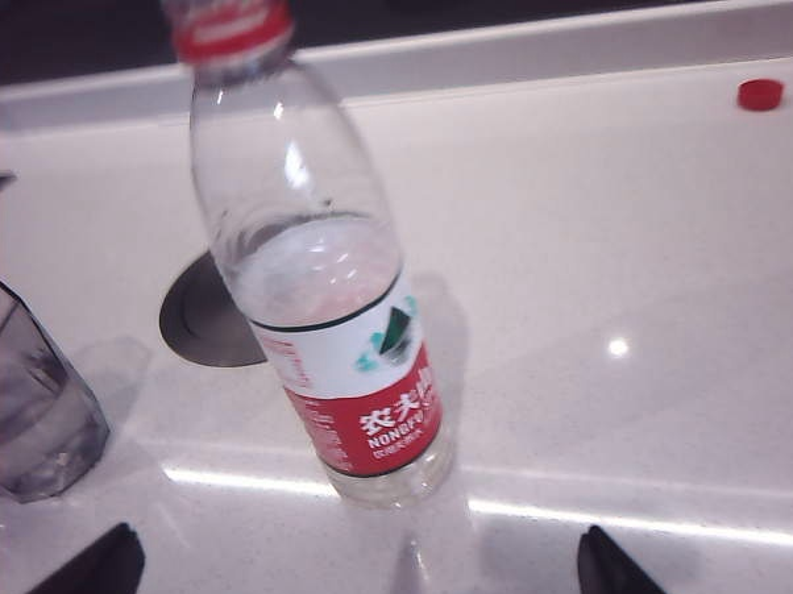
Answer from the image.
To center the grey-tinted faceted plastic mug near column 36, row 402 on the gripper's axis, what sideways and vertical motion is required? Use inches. 7.6 inches left, then 4.7 inches down.
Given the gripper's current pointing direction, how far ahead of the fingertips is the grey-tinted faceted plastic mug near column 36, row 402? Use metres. 0.176 metres.
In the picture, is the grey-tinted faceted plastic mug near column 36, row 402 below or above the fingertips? Above.
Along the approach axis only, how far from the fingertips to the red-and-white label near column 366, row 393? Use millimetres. 115 millimetres.
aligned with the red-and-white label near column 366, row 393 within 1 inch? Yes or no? No.
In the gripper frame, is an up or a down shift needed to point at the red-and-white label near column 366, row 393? Down.
